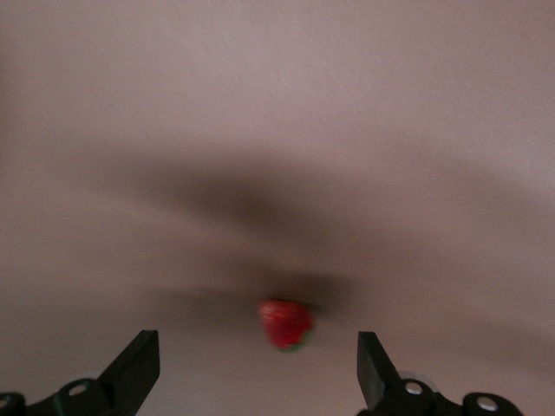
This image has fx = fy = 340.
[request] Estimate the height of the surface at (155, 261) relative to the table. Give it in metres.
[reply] 0.000 m
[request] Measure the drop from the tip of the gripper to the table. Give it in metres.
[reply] 0.059 m
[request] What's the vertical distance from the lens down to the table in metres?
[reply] 0.201 m
